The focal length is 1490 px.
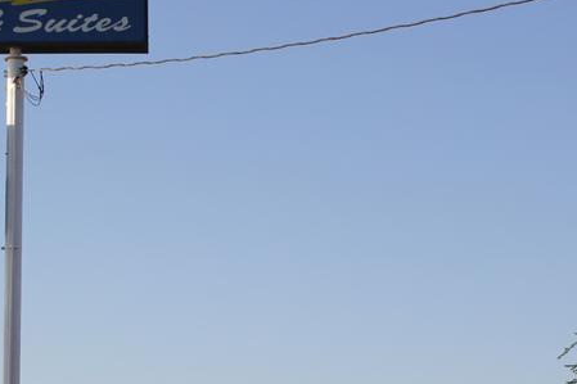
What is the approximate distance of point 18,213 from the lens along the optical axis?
1710cm

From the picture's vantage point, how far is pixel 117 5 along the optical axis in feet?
60.1

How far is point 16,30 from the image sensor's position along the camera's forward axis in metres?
18.0

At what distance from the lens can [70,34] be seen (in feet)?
59.5

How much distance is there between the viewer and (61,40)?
18.1 meters

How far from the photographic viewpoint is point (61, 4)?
18176mm

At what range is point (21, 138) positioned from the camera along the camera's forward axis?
1744cm

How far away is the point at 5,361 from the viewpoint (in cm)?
1662
